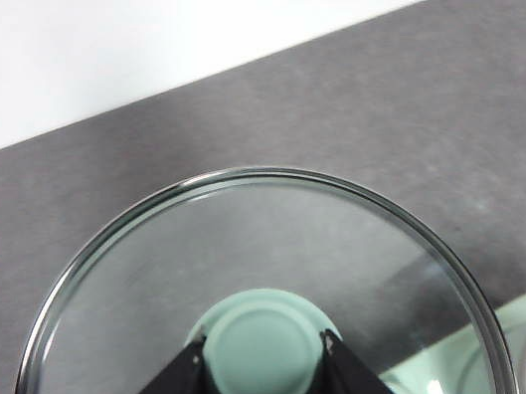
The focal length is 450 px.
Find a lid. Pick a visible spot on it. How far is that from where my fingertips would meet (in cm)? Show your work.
Where the fingertips would meet: pixel (267, 347), depth ≈ 12.3 cm
Lid: pixel (403, 313), depth ≈ 40.3 cm
Ahead = object depth − fingertip depth = 40.3 − 12.3 = 28.0 cm
Right of the fingertips ≈ 12.3 cm
Down from the fingertips ≈ 3.7 cm
Straight-line distance = √(ahead² + right² + down²) = √(28.0² + 12.3² + 3.7²) = 30.8 cm
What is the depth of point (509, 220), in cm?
45.7
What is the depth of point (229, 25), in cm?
48.2
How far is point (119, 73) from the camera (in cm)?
46.6
